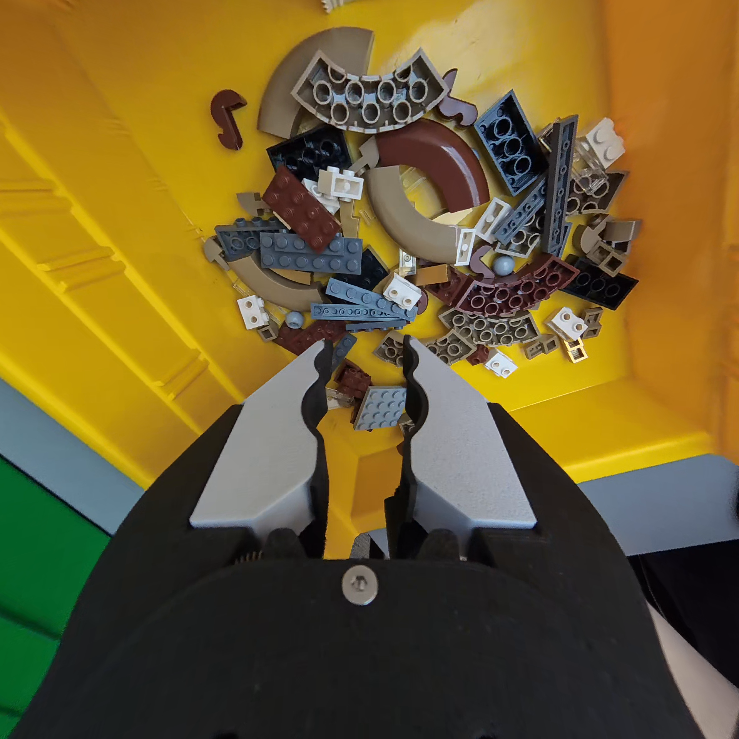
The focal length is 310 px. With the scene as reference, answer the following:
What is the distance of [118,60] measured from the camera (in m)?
0.123

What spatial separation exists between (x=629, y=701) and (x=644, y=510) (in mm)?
291

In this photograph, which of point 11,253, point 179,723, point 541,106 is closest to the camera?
point 179,723

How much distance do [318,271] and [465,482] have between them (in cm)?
11.6

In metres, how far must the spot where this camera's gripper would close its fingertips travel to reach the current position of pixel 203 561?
0.112

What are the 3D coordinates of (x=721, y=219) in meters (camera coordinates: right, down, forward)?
(0.114, -0.049, 0.101)

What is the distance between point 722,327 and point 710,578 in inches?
13.28

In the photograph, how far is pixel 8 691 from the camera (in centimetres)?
13.9

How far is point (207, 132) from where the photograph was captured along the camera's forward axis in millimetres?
134

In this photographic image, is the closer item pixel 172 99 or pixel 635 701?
pixel 635 701

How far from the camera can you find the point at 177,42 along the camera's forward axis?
11.9 cm

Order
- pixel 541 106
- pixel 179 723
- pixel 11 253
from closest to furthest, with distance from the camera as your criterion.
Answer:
pixel 179 723
pixel 11 253
pixel 541 106

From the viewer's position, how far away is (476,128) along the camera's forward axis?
0.119 meters

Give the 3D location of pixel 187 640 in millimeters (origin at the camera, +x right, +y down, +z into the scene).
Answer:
(-26, 39, 45)

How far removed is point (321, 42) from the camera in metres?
0.112

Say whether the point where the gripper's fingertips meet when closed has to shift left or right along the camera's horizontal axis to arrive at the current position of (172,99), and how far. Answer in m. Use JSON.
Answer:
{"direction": "left", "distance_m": 0.081}

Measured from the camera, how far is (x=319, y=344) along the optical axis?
0.125 metres

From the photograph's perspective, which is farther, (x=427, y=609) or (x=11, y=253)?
(x=11, y=253)

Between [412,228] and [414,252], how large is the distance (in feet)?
0.035

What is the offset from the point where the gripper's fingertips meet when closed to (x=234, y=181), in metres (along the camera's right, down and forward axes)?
(-0.062, -0.072, -0.010)

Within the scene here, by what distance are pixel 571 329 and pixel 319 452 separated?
146mm

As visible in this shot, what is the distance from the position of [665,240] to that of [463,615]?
0.512 ft

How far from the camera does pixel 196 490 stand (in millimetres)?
70

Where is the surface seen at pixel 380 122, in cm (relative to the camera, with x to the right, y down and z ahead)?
(0.4, -9.4, 11.8)

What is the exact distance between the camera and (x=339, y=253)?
142mm

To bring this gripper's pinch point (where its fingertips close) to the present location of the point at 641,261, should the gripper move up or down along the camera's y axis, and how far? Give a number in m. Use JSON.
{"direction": "up", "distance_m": 0.034}

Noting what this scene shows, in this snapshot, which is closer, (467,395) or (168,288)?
(467,395)
